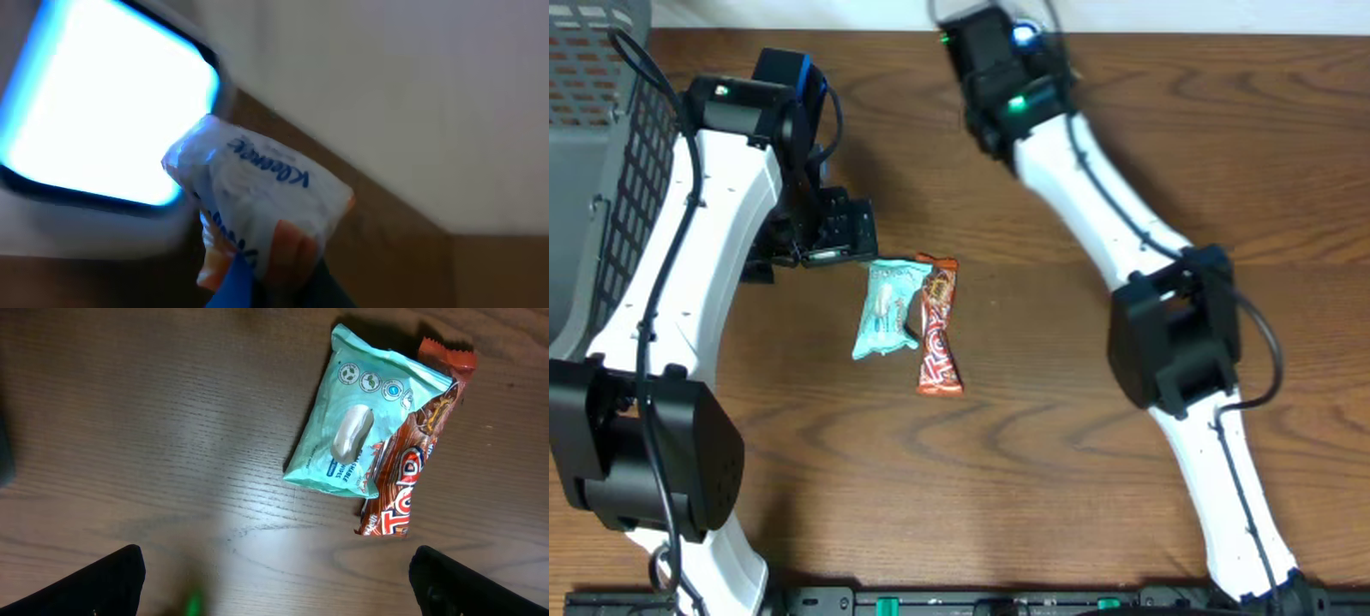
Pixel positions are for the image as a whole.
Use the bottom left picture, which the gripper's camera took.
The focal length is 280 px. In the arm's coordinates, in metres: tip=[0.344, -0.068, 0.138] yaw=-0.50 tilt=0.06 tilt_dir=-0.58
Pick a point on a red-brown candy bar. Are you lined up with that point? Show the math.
Red-brown candy bar: pixel (412, 479)
Spot straight below the gripper: (264, 423)
Error right in the image: about 0.115 m
Error up in the image: about -0.035 m
Image right, in the arm's axes = (cos(yaw), sin(yaw)) = (cos(-0.50), sin(-0.50)) = (0.878, -0.479)
Image up, in the arm's axes = (-sin(yaw), cos(yaw)) = (0.479, 0.878)
Move = error right * image right + error up * image up = 0.115 * (0.878, -0.479) + (-0.035) * (0.479, 0.878) = (0.084, -0.086) m
New position = tip + move = (0.344, -0.068) + (0.084, -0.086) = (0.428, -0.154) m
Length of the move = sqrt(0.084^2 + (-0.086)^2) = 0.120 m
Lined up (within 0.02 m)? 0.120 >= 0.02, so no
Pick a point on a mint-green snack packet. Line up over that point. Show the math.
Mint-green snack packet: pixel (360, 416)
Spot straight below the gripper: (264, 423)
Error right in the image: about 0.065 m
Error up in the image: about 0.017 m
Image right, in the arm's axes = (cos(yaw), sin(yaw)) = (cos(-0.50), sin(-0.50)) = (0.878, -0.479)
Image up, in the arm's axes = (-sin(yaw), cos(yaw)) = (0.479, 0.878)
Move = error right * image right + error up * image up = 0.065 * (0.878, -0.479) + 0.017 * (0.479, 0.878) = (0.065, -0.016) m
New position = tip + move = (0.344, -0.068) + (0.065, -0.016) = (0.409, -0.084) m
Length of the move = sqrt(0.065^2 + (-0.016)^2) = 0.067 m
Lined up before moving (within 0.02 m)? 0.067 >= 0.02, so no
